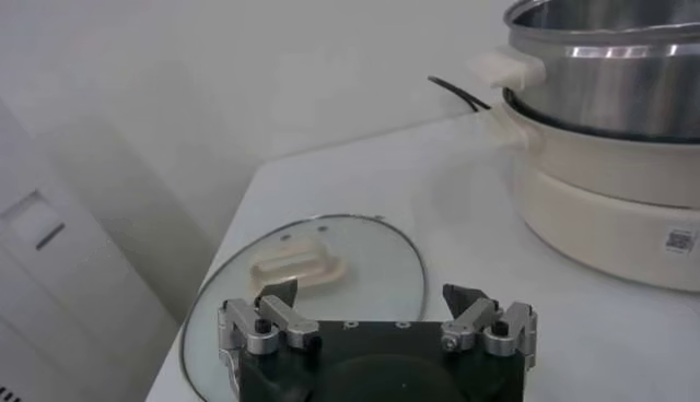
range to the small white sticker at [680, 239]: 27.1 cm
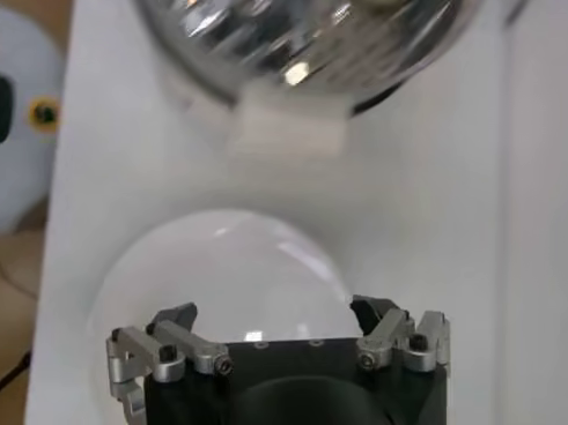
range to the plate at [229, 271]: 45.9 cm
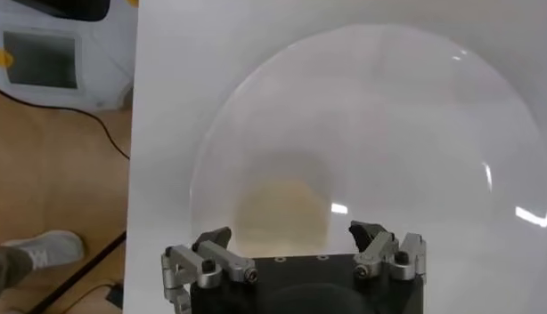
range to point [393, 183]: 26.7 cm
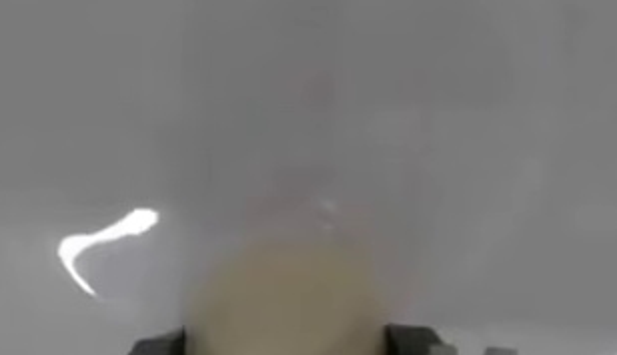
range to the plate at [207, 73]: 21.9 cm
